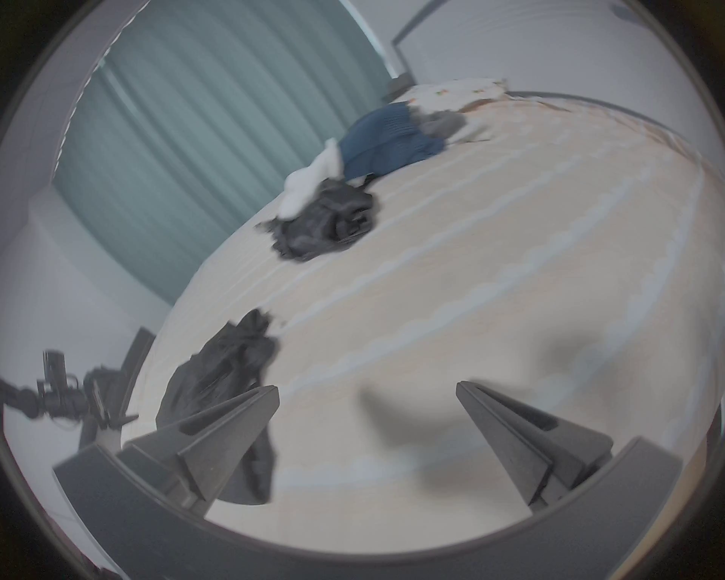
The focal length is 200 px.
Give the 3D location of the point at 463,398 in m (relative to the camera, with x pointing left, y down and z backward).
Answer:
(-0.050, 0.053, -0.083)

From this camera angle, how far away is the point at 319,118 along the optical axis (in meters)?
1.084

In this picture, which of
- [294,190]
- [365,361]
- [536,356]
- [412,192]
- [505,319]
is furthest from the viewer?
[294,190]

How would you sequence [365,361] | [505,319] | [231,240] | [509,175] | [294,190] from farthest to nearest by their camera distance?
[231,240]
[294,190]
[509,175]
[365,361]
[505,319]

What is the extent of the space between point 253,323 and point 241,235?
34.53 inches

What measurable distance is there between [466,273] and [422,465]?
134mm

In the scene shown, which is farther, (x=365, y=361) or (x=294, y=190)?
(x=294, y=190)

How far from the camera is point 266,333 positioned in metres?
0.233

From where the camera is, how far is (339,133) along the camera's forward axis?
46.65 inches

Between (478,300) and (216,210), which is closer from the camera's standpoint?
(478,300)

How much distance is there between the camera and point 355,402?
0.126 m

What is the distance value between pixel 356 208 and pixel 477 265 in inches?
6.84

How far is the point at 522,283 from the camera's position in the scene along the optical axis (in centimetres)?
11.4

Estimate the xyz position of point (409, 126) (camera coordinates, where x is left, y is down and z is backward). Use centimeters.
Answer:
(-8.9, -30.5, -29.4)

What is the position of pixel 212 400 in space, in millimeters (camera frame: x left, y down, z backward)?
(172, 126, -173)

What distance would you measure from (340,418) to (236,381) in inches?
5.38

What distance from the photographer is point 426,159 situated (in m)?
0.326

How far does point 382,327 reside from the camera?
15.4 cm

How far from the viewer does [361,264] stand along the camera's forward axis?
21.8 cm

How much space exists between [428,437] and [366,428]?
0.131 ft

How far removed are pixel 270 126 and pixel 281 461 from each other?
1695mm

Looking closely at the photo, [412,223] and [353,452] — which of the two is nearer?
[353,452]

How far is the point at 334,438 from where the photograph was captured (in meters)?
0.115
